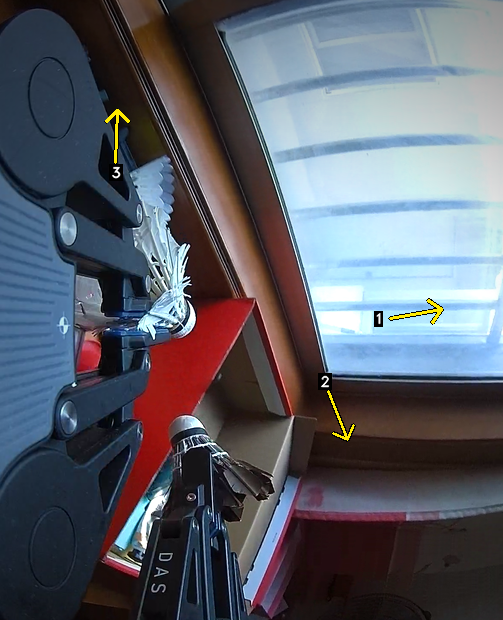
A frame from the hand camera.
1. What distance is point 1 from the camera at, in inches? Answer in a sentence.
Point 1 is at a depth of 23.8 inches.
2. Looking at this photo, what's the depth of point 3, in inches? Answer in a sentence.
In this image, the depth of point 3 is roughly 10.5 inches.
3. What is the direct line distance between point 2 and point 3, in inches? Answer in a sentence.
Going straight from point 2 to point 3 covers 26.1 inches.
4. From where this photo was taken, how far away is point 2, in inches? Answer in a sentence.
The range from the camera to point 2 is 23.6 inches.
